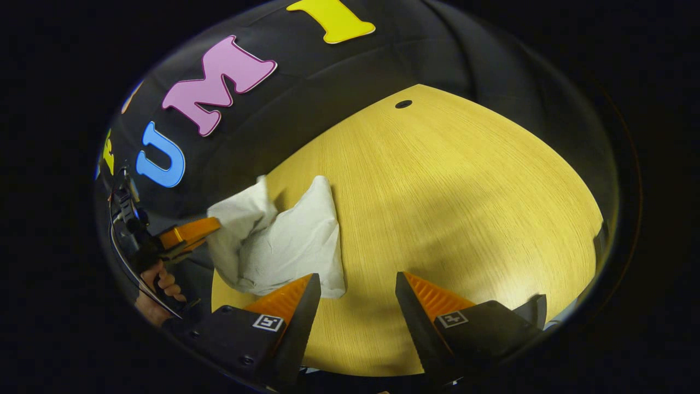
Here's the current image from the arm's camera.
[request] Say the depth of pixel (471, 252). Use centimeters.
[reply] 16.2 cm
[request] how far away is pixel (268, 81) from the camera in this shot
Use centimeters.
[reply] 35.1 cm
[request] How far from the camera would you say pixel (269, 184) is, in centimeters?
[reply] 62.2 cm
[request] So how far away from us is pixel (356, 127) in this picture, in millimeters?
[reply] 485 mm
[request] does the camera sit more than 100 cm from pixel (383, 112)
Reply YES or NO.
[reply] NO
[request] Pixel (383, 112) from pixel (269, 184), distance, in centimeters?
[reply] 49.7 cm
